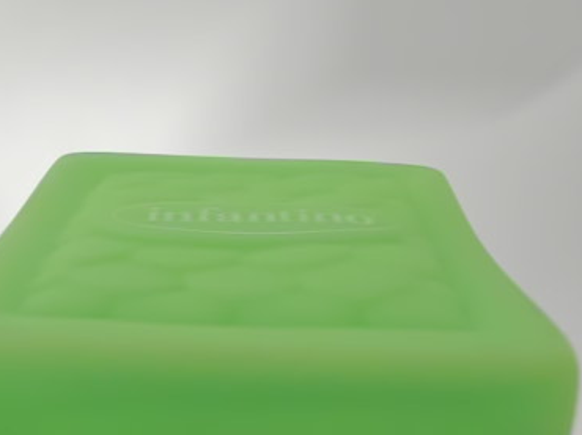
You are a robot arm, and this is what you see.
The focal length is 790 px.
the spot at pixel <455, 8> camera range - 0.20 m.
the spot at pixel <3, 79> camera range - 0.20 m.
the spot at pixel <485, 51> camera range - 0.20 m.
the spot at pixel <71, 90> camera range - 0.20 m.
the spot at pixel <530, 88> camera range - 0.20 m.
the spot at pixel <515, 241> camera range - 0.22 m.
